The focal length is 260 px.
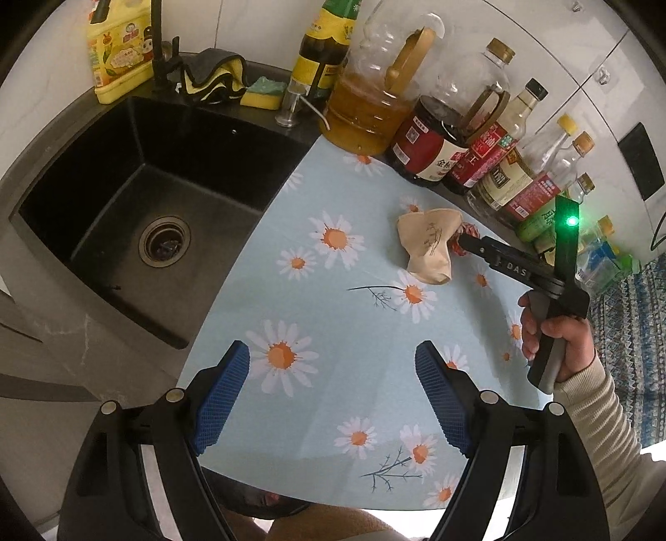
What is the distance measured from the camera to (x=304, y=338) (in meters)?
0.225

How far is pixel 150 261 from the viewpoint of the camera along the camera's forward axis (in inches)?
14.95

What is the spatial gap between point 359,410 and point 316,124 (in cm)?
38.9

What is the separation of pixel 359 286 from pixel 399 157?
215mm

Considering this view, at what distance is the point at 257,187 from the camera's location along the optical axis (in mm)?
421

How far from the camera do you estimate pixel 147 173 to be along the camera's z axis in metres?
0.428

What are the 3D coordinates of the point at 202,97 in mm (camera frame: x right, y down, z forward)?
(-211, -289, 294)

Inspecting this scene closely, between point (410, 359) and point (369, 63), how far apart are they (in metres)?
0.354

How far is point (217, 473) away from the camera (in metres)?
0.157

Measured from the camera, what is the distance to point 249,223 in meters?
0.463

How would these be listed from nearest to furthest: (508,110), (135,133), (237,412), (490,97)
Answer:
(237,412), (490,97), (508,110), (135,133)

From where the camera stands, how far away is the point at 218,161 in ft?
1.274

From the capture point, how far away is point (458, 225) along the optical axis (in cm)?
26.2

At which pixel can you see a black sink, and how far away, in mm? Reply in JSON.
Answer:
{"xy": [137, 217], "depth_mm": 396}

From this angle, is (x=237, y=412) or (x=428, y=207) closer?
(x=237, y=412)

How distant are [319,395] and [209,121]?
41.5 centimetres

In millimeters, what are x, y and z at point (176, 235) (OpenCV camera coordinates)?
(-303, -82, 422)

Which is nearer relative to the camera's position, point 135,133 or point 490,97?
point 490,97
